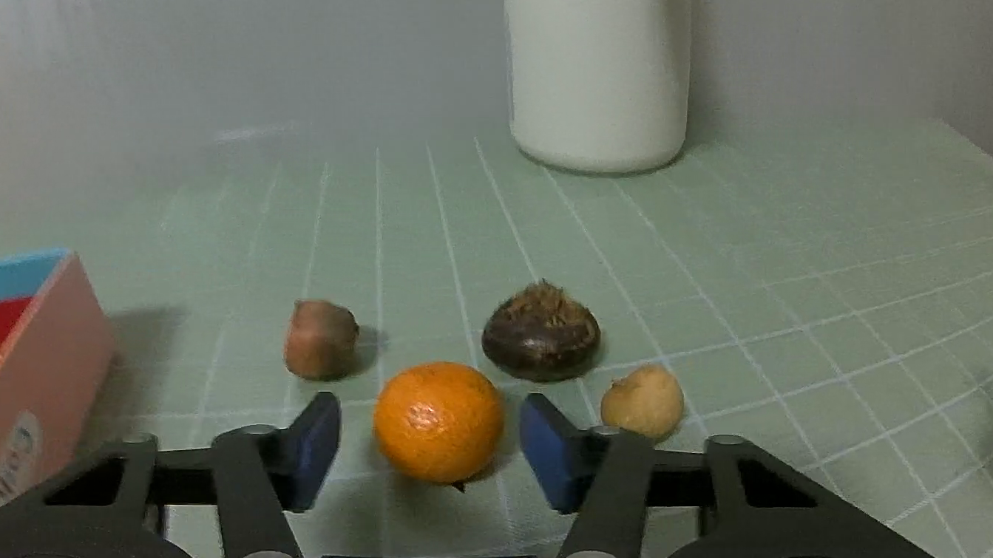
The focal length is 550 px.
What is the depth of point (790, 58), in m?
0.418
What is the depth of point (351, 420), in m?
0.193
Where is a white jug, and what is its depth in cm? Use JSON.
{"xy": [592, 7], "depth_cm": 28.2}
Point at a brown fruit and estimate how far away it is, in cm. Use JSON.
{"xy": [320, 347], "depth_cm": 19.7}
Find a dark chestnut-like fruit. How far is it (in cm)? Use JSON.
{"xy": [540, 339], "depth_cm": 19.0}
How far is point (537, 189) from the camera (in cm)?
33.7
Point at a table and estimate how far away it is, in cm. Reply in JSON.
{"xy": [762, 295], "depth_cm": 22.6}
